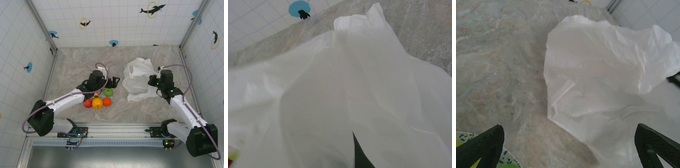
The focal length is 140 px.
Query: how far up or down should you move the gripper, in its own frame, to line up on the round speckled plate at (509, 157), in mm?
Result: Down 121 mm
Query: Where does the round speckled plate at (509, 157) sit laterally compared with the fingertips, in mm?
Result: Left 90 mm
